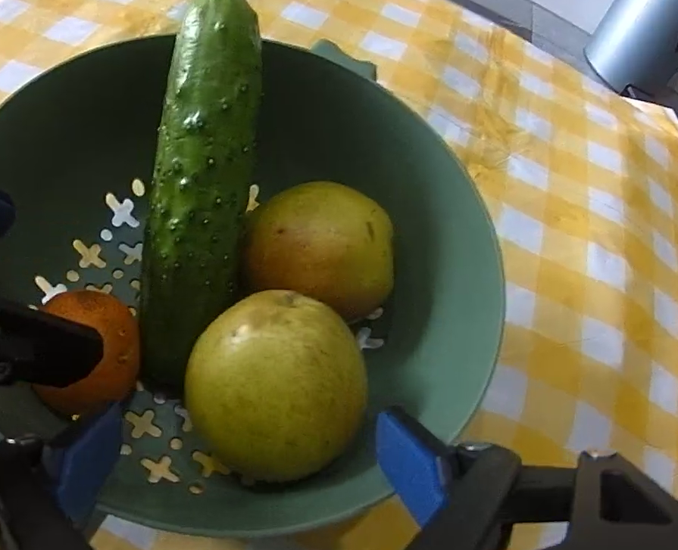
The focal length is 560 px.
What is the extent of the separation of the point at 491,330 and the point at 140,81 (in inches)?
6.64

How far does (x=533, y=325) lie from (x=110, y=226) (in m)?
0.217

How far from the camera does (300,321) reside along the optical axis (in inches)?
7.01

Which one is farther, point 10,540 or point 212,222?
point 212,222

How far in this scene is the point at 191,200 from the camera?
192 mm

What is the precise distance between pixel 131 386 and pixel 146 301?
1.29 inches

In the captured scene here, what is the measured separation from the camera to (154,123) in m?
0.236

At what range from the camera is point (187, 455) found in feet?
0.686

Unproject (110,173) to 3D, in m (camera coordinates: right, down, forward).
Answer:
(-0.103, -0.047, 0.240)

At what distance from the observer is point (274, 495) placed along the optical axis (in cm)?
17.6

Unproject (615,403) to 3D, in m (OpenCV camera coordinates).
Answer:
(0.151, 0.067, 0.275)

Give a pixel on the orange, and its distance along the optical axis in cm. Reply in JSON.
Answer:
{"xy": [119, 352], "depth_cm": 18.7}

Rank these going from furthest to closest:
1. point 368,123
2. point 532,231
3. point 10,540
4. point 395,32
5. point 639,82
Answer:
point 639,82 > point 395,32 > point 532,231 > point 368,123 > point 10,540

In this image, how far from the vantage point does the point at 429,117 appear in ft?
1.165

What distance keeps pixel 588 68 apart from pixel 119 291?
4.797 feet

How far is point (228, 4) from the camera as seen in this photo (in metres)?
0.196

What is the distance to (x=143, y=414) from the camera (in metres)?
0.212

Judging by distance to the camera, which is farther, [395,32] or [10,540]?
[395,32]
